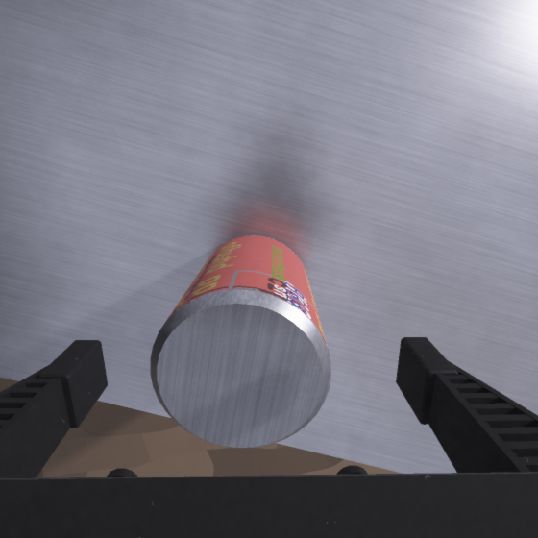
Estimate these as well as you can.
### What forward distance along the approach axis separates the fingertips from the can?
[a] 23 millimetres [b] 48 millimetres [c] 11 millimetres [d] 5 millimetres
[a] 23 millimetres

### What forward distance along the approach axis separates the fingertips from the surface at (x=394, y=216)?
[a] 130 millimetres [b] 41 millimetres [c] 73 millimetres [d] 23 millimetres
[a] 130 millimetres

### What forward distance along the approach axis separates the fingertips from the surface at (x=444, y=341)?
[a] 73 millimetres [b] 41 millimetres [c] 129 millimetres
[c] 129 millimetres

